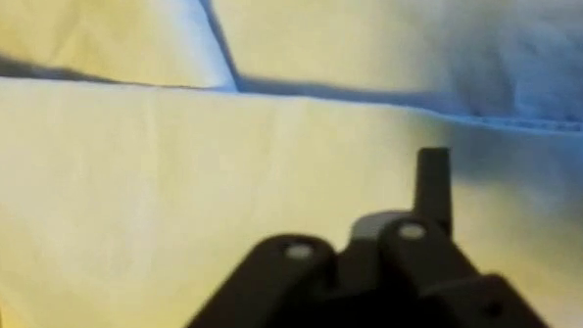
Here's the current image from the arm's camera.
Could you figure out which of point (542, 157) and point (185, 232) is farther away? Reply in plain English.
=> Farther: point (185, 232)
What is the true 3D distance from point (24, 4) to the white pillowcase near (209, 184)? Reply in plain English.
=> About 88mm apart.
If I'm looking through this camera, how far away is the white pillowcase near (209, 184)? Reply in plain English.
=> 222mm, roughly.
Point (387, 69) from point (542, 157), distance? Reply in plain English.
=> About 49mm.
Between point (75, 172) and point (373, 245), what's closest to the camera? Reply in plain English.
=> Point (373, 245) is closer.
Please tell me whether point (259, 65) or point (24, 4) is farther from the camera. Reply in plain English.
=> Point (24, 4) is the more distant one.
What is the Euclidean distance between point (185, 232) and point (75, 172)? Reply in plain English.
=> It comes to 41mm.
